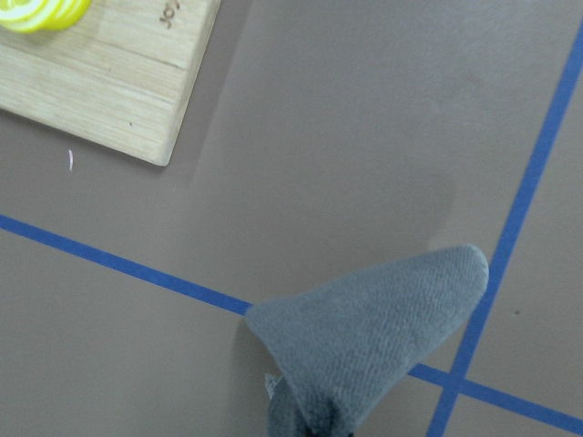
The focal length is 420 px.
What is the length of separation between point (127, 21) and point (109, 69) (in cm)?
3.5

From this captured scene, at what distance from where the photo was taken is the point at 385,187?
0.283 m

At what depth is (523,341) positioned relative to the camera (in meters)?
0.273

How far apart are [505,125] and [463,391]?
17.6 cm

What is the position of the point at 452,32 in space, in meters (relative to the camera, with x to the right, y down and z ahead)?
(0.104, -0.120, 0.273)

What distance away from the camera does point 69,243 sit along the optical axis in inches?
12.55

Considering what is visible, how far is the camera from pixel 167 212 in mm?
306

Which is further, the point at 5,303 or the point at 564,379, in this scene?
the point at 5,303

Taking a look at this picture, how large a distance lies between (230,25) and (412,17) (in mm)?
123

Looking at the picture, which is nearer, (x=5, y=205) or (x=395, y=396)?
(x=395, y=396)

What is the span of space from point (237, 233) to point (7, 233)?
184mm

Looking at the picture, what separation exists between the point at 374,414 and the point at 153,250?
19.4 centimetres

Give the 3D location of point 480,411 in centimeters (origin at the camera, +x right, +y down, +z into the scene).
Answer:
(12.4, 12.9, 27.8)

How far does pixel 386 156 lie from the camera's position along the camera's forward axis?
0.282 metres

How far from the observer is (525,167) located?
0.884 feet

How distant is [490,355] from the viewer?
27.6cm

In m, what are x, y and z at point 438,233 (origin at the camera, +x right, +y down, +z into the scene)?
(0.097, 0.011, 0.279)

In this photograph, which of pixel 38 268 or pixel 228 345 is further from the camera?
pixel 38 268

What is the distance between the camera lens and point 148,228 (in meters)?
0.309

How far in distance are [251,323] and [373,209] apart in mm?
110

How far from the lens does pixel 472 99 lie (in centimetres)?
27.2
